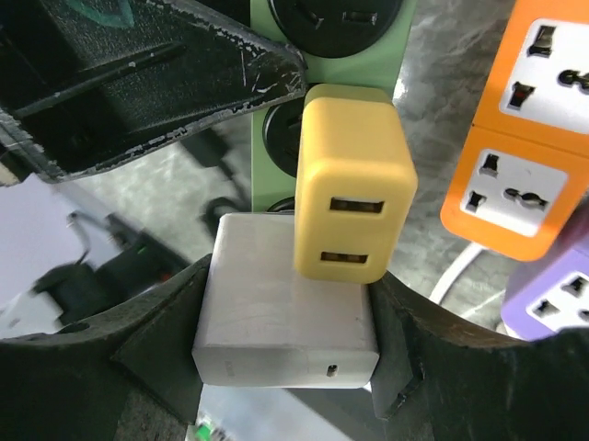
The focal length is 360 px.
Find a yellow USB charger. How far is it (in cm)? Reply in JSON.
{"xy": [354, 184], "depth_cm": 8.2}
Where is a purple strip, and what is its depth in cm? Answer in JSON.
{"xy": [552, 298], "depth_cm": 16.4}
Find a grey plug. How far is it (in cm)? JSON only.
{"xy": [277, 317], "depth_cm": 10.9}
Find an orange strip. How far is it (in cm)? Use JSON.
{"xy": [525, 138], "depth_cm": 14.3}
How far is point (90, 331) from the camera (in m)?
0.073
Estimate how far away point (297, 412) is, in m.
0.481
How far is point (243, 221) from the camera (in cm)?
13.4
